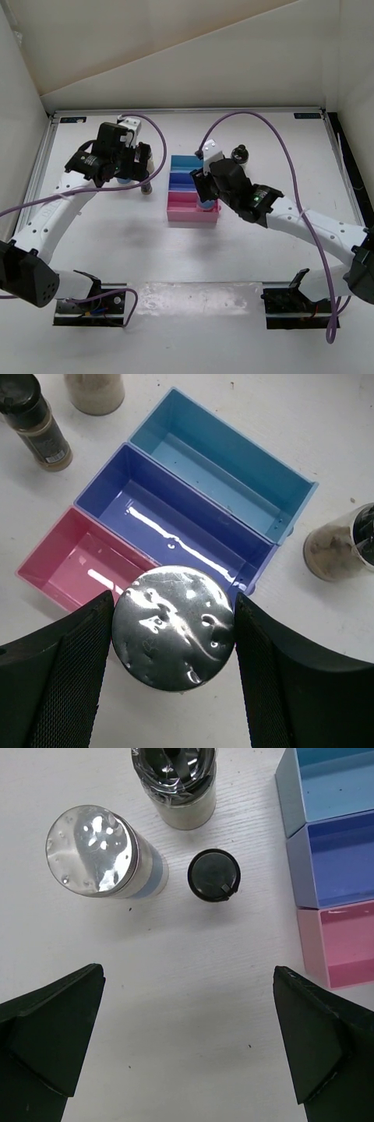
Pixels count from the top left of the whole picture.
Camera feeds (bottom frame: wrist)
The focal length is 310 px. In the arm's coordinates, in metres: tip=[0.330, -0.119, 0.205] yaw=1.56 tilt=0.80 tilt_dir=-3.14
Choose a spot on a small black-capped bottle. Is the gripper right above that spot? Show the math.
Small black-capped bottle: pixel (214, 875)
Where the gripper would land: (197, 937)
Error right in the picture: about 0.016 m
Error up in the picture: about 0.057 m
Picture right, in the arm's axes = (cos(yaw), sin(yaw)) = (cos(1.56), sin(1.56)) = (0.011, 1.000)
Picture up, in the arm's axes = (-sin(yaw), cos(yaw)) = (-1.000, 0.011)
Move = error right * picture right + error up * picture up = 0.016 * (0.011, 1.000) + 0.057 * (-1.000, 0.011) = (-0.057, 0.017) m
New position = tip + move = (0.330, -0.119) + (-0.057, 0.017) = (0.273, -0.102) m
Length of the move = sqrt((-0.057)^2 + 0.017^2) = 0.059 m
Lined up (within 0.02 m)? 0.059 >= 0.02, so no
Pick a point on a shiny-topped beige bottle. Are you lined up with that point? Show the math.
Shiny-topped beige bottle: pixel (179, 783)
Where the gripper would land: (197, 937)
Error right in the picture: about -0.010 m
Error up in the picture: about 0.123 m
Picture right, in the arm's axes = (cos(yaw), sin(yaw)) = (cos(1.56), sin(1.56)) = (0.011, 1.000)
Picture up, in the arm's axes = (-sin(yaw), cos(yaw)) = (-1.000, 0.011)
Move = error right * picture right + error up * picture up = -0.010 * (0.011, 1.000) + 0.123 * (-1.000, 0.011) = (-0.123, -0.009) m
New position = tip + move = (0.330, -0.119) + (-0.123, -0.009) = (0.207, -0.128) m
Length of the move = sqrt((-0.123)^2 + (-0.009)^2) = 0.123 m
Lined up (within 0.02 m)? 0.123 >= 0.02, so no
